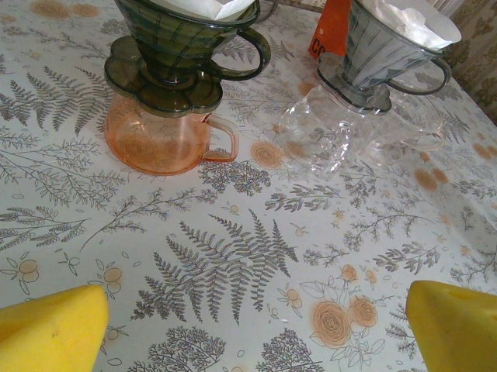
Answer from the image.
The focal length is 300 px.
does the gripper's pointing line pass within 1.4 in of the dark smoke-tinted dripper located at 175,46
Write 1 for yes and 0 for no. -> 0
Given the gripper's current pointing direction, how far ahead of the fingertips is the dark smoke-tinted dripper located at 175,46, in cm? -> 14.3
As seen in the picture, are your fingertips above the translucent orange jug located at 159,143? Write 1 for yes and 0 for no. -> 0
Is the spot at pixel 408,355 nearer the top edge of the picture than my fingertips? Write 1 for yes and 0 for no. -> 0
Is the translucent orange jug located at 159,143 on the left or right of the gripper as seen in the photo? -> left
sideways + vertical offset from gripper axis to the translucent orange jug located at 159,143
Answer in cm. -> left: 9.9, then down: 2.6
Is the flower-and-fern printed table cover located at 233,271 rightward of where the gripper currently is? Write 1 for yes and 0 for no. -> 0
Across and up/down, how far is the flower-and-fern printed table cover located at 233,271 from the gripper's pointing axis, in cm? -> left: 1.8, then down: 11.5
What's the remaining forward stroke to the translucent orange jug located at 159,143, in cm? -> 23.6
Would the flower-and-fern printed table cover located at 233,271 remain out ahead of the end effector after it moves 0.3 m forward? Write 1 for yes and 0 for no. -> 0
